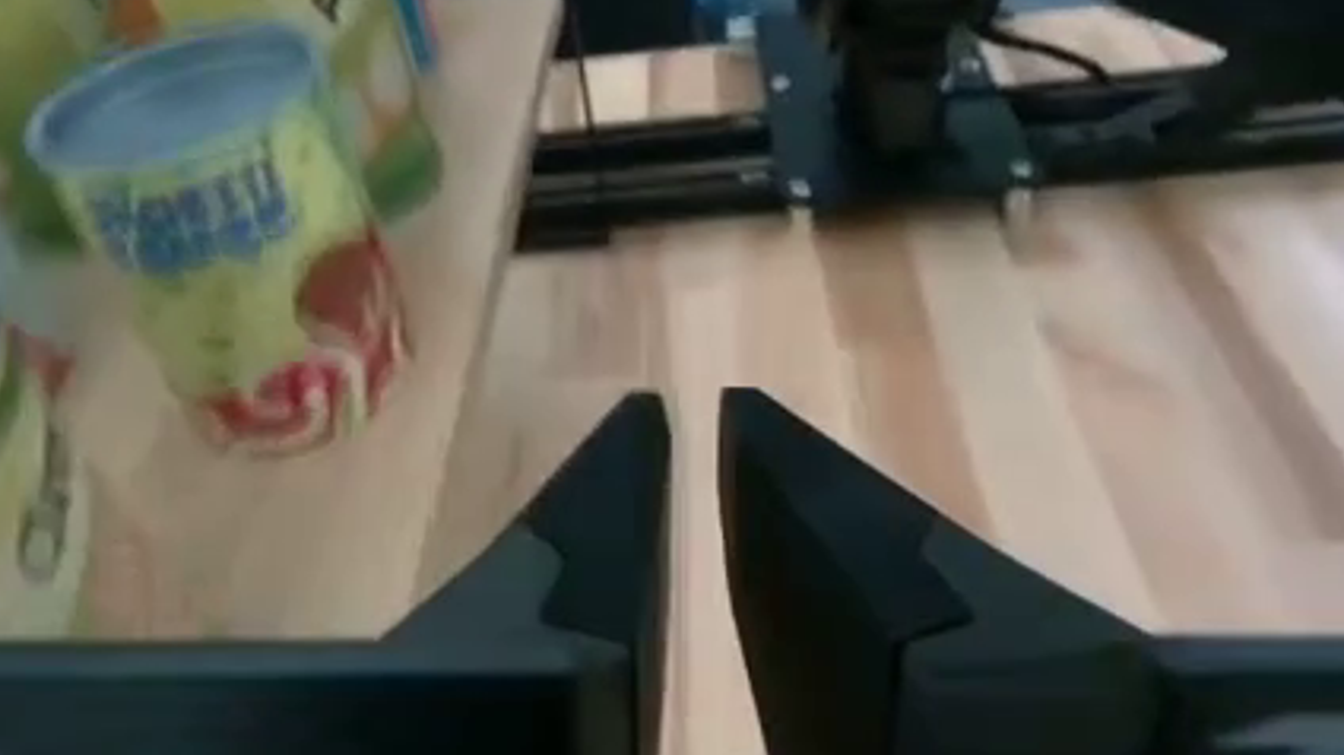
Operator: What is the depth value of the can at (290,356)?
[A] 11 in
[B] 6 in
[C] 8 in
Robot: C
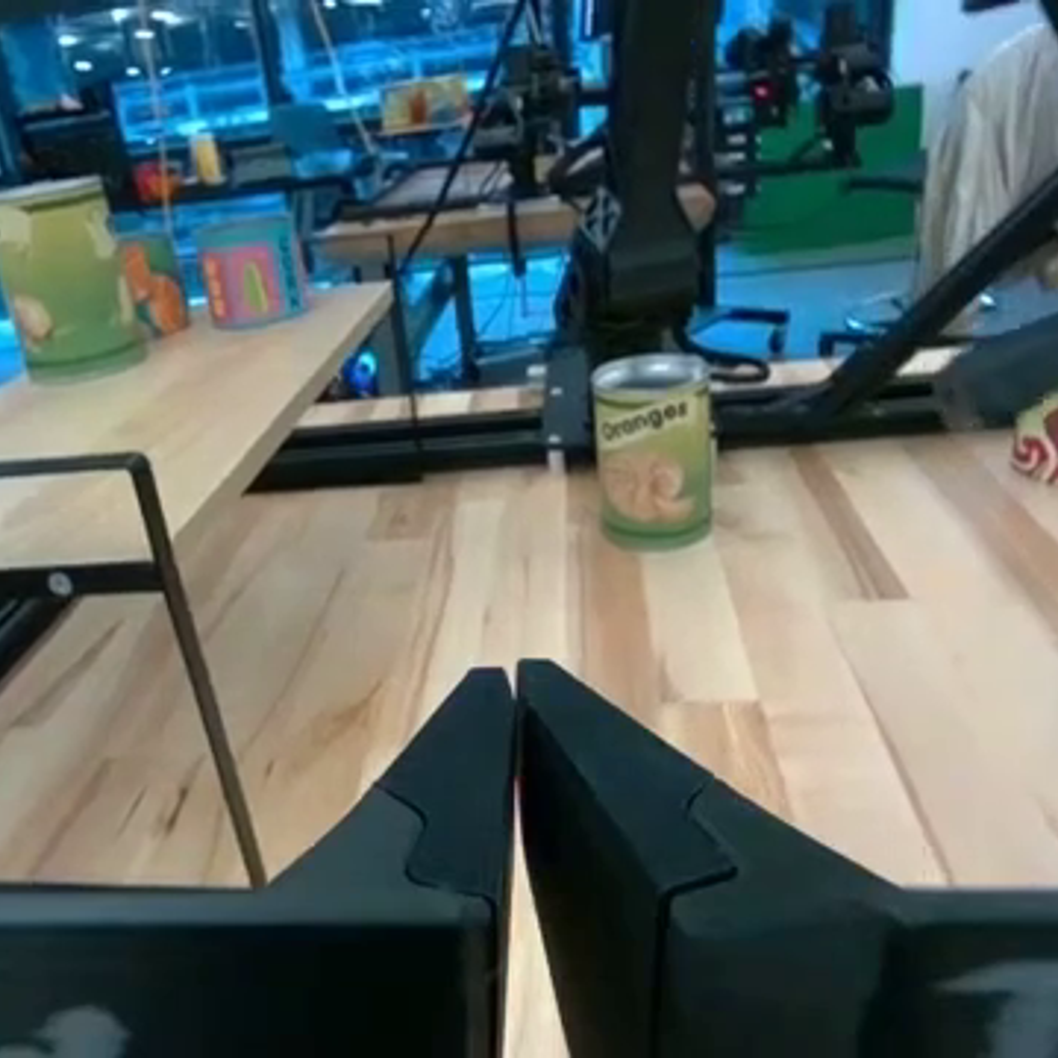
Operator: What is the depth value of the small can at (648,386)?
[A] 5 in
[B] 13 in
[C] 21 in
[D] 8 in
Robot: C
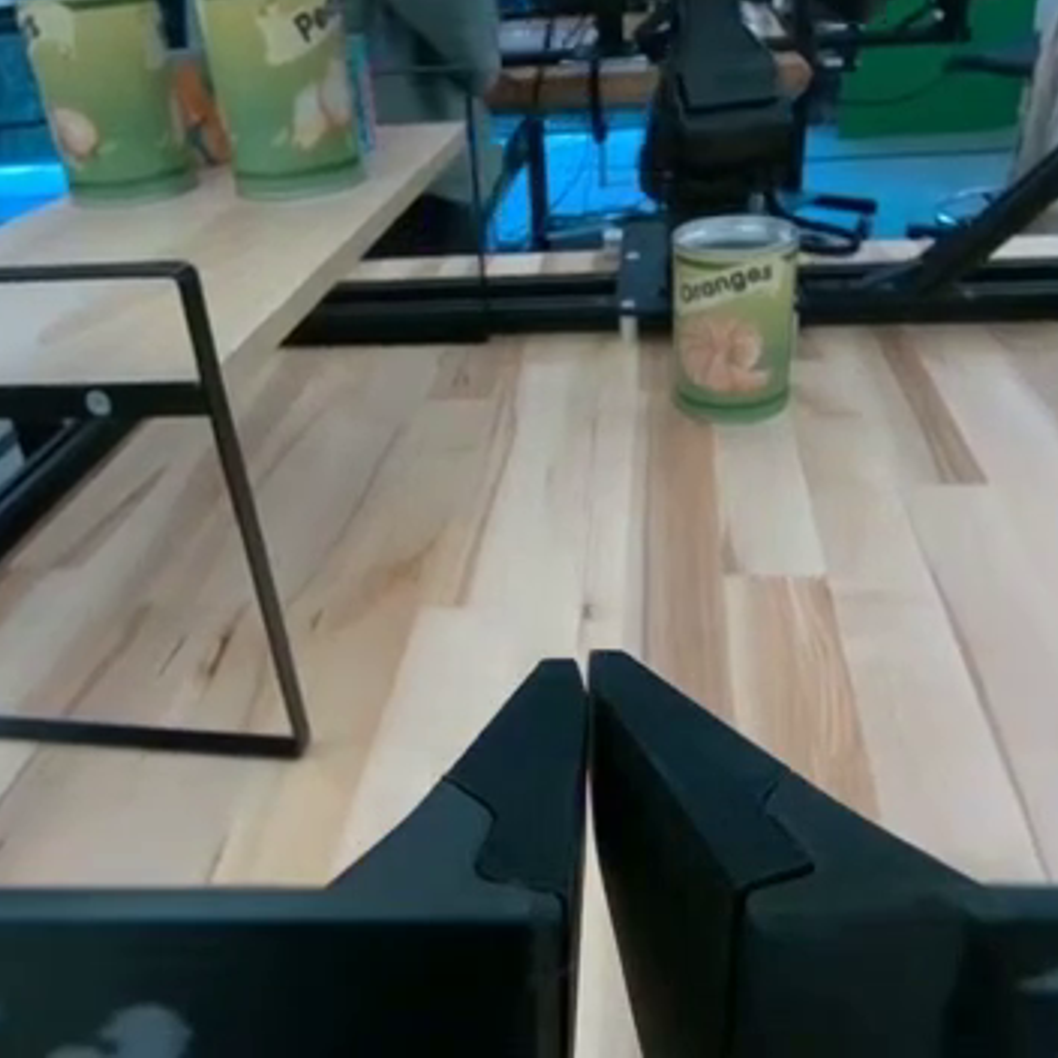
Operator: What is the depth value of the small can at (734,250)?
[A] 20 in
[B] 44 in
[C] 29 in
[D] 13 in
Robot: A
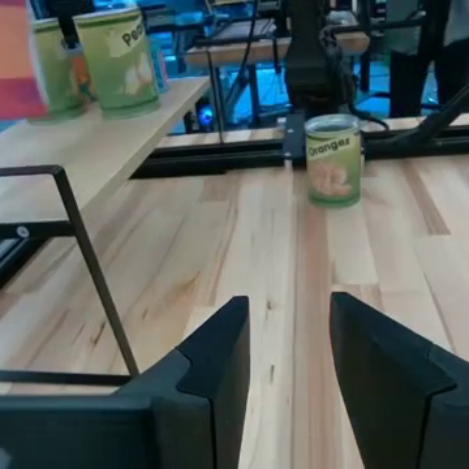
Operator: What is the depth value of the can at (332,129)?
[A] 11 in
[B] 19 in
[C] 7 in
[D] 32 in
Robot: B
